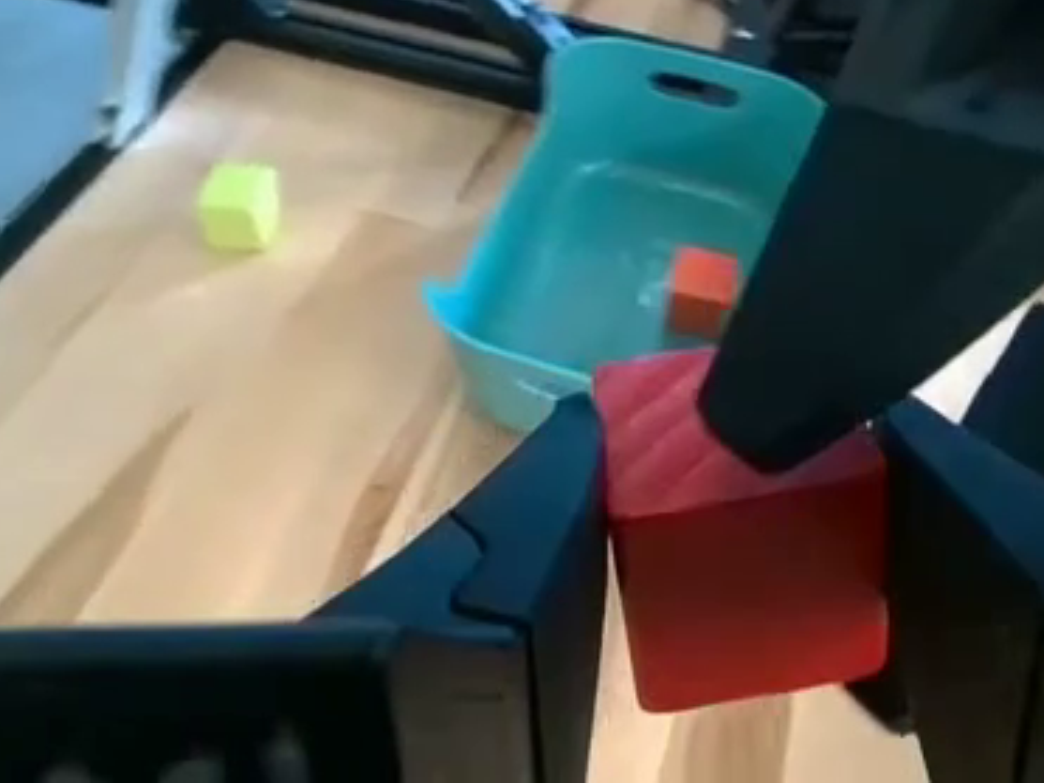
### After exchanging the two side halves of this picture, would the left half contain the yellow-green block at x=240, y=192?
No.

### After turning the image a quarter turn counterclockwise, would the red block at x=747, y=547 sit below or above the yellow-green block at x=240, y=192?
Above.

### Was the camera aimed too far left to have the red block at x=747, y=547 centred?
Yes.

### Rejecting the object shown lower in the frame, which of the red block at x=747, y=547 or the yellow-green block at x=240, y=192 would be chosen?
The yellow-green block.

